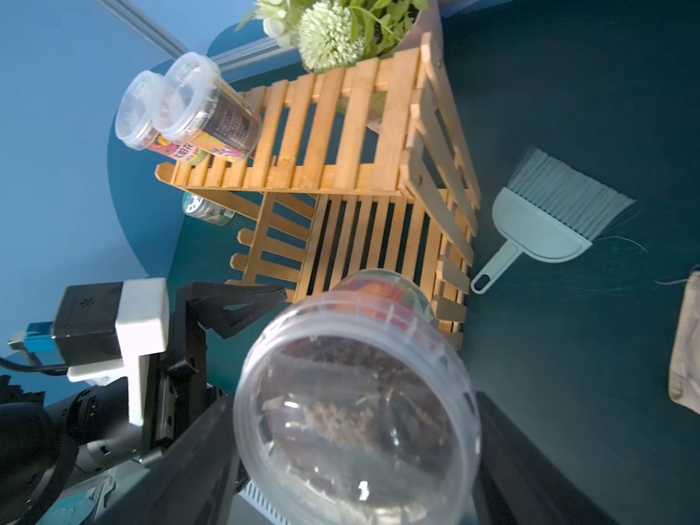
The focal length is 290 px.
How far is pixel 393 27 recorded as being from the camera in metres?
0.292

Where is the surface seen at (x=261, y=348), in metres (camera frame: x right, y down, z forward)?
(-0.024, 0.022, 0.082)

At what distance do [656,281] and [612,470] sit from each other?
19.5 centimetres

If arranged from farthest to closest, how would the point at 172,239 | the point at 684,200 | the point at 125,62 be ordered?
the point at 172,239 > the point at 125,62 > the point at 684,200

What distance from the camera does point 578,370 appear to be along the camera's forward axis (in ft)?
1.162

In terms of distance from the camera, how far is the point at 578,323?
361 millimetres

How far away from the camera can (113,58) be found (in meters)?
0.636

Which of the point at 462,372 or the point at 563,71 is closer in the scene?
the point at 462,372

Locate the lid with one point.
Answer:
(358,400)

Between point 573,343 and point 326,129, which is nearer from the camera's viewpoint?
point 326,129

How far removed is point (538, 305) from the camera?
0.382m

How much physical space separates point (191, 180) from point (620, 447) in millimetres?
531

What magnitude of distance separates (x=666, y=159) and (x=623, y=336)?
20.0 centimetres

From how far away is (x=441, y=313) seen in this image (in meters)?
0.313

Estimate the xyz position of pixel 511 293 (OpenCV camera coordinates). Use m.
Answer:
(0.214, 0.037, 0.398)

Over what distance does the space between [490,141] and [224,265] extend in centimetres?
58.7

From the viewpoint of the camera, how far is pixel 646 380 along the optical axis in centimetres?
32.6

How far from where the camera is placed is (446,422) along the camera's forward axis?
0.077 m
